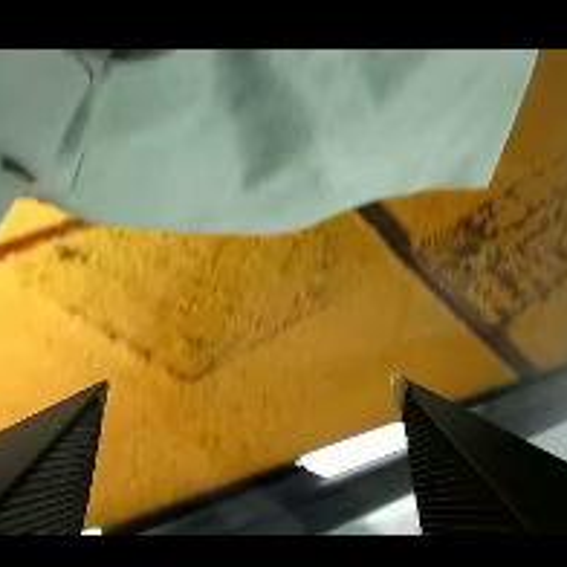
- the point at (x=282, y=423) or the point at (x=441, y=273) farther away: the point at (x=441, y=273)
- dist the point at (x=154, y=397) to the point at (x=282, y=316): 2.1 inches
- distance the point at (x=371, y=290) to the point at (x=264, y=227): 2.4 inches
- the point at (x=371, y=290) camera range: 10.5 inches
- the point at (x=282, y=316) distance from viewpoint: 9.4 inches
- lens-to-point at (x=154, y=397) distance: 8.3 inches
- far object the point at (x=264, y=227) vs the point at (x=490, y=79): the point at (x=490, y=79)
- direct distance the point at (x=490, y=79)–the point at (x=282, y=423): 6.1 inches
